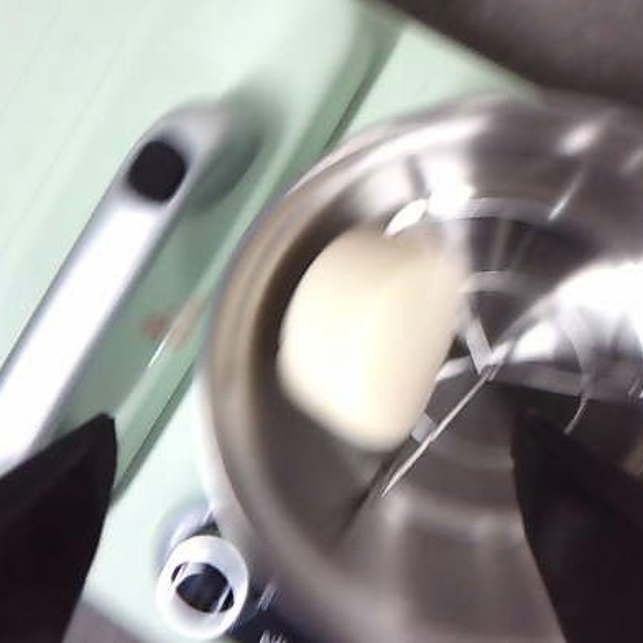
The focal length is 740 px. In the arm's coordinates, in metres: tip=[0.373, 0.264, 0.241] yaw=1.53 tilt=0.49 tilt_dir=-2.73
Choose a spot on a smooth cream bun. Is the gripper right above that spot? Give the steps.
Smooth cream bun: pixel (367, 336)
Going straight down, the gripper lands at: (381, 386)
Gap right in the image ≈ -0.004 m
Gap up in the image ≈ 0.014 m
Image right, in the arm's axes = (cos(yaw), sin(yaw)) = (cos(1.53), sin(1.53)) = (0.041, 0.999)
Image up, in the arm's axes = (-sin(yaw), cos(yaw)) = (-0.999, 0.041)
Move = gap right × image right + gap up × image up = -0.004 × (0.041, 0.999) + 0.014 × (-0.999, 0.041) = (-0.014, -0.003) m
Goal = tip + move = (0.373, 0.264) + (-0.014, -0.003) = (0.359, 0.261) m
Distance to move = √((-0.014)² + (-0.003)²) = 0.014 m
Lined up (within 0.02 m)? 0.014 < 0.02, so yes
